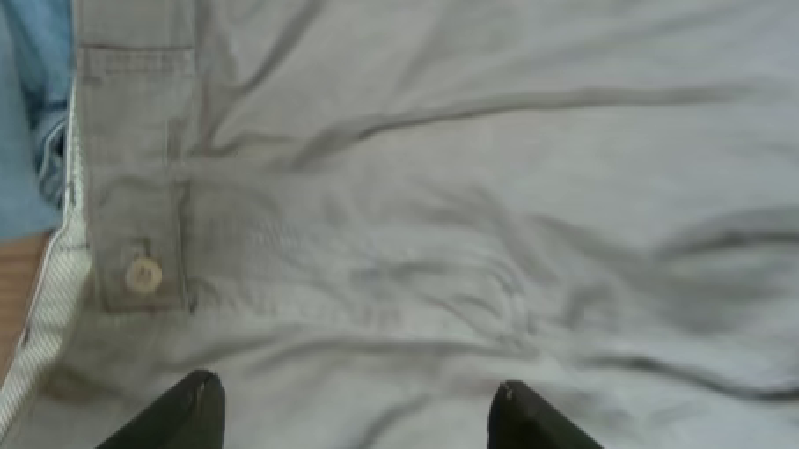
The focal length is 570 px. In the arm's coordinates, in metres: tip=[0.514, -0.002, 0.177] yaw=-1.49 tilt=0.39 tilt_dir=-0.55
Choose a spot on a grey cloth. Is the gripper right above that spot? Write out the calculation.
Grey cloth: pixel (497, 117)
Where the gripper would land: (269, 214)
Offset right in the image ≈ 0.114 m
Offset up in the image ≈ 0.047 m
Image right, in the arm's axes = (cos(yaw), sin(yaw)) = (cos(-1.49), sin(-1.49)) = (0.081, -0.997)
Image up, in the arm's axes = (-sin(yaw), cos(yaw)) = (0.997, 0.081)
Move = offset right * image right + offset up * image up = 0.114 * (0.081, -0.997) + 0.047 * (0.997, 0.081) = (0.056, -0.110) m
Goal = tip + move = (0.514, -0.002) + (0.056, -0.110) = (0.570, -0.112) m
Length of the move = sqrt(0.056^2 + (-0.110)^2) = 0.123 m
Lined up (within 0.02 m)? 0.123 >= 0.02, so no
